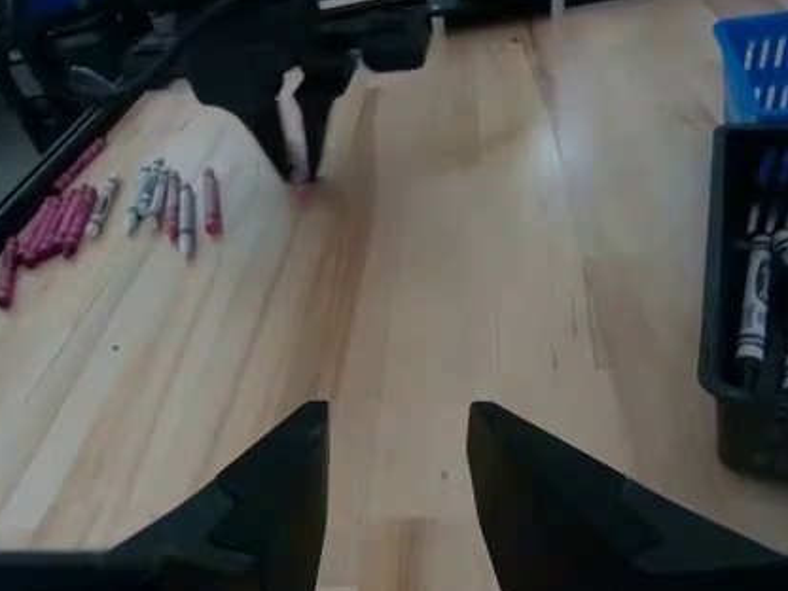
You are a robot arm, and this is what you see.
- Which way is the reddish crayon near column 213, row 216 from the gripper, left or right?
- left
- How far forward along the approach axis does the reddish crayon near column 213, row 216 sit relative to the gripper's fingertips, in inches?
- 12.0 inches
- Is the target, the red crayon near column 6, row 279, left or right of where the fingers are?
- left
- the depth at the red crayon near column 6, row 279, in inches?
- 15.6 inches
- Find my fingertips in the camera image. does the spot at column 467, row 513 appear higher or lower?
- lower
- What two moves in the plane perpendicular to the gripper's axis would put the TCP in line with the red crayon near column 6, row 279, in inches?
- 9.3 inches to the left / 2.0 inches down
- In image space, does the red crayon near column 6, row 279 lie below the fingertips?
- no
